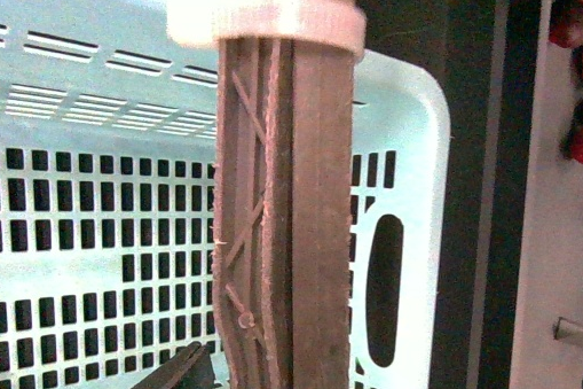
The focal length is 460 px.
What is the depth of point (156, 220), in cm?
35.6
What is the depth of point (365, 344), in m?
0.34
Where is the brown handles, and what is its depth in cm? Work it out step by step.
Pixel: (286, 278)
Edges: (213, 283), (347, 285)
Size in the image = sqrt((347 - 213)**2 + (285 - 283)**2) = 134 px
Real size ~ 2.8 cm
Distance from the camera = focal length * real size / size in the image = 460 * 2.8 / 134 = 9.6 cm
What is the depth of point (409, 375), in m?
0.31
